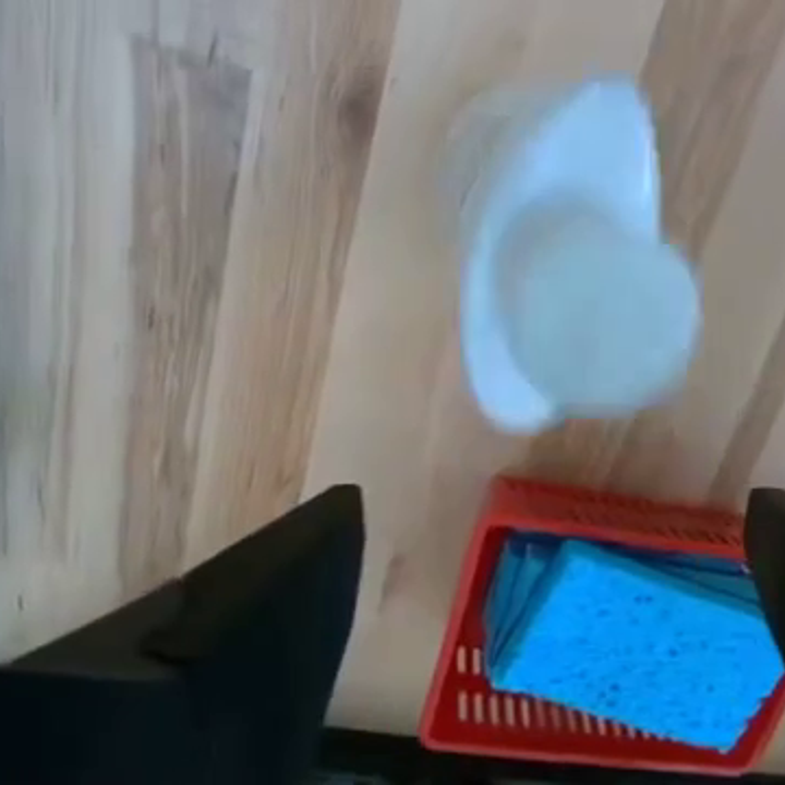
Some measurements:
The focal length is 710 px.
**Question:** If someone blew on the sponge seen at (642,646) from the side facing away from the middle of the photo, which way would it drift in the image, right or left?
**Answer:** Left.

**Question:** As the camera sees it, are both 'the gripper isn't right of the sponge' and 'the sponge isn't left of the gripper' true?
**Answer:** Yes.

